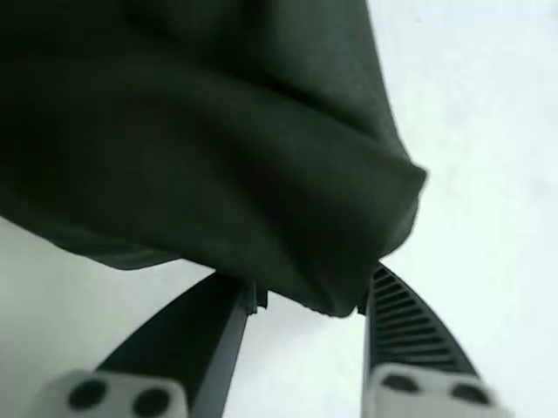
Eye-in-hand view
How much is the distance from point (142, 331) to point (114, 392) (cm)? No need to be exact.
~2 centimetres
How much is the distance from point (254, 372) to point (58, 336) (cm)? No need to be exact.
~8 centimetres
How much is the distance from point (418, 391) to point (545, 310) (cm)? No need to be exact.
~9 centimetres
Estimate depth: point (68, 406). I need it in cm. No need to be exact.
Close to 7 centimetres.
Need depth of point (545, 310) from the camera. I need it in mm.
Close to 138 millimetres.
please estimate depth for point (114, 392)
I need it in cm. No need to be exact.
I'd estimate 7 centimetres.
